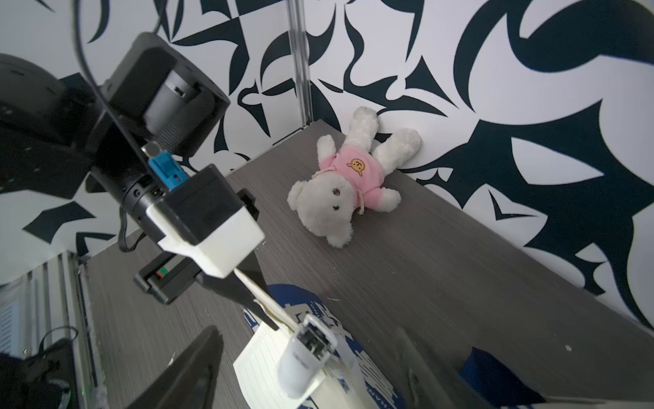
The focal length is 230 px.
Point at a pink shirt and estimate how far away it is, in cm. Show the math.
Pixel: (366, 179)
Edge pixels: (335, 153), (382, 192)
Size in pixels = √((382 − 335)² + (192 − 153)²) = 61 px
Actual size ≈ 12.6 cm
Depth = focal length × actual size / size in pixels = 230 × 12.6 / 61 = 47.5 cm
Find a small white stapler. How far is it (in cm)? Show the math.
Pixel: (305, 354)
Edge pixels: (286, 345), (321, 370)
Size in pixels = √((321 − 286)² + (370 − 345)²) = 43 px
Actual size ≈ 2.4 cm
Depth = focal length × actual size / size in pixels = 230 × 2.4 / 43 = 12.8 cm
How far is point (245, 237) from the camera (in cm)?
11.9
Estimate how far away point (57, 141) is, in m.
0.155
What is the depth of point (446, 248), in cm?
45.5
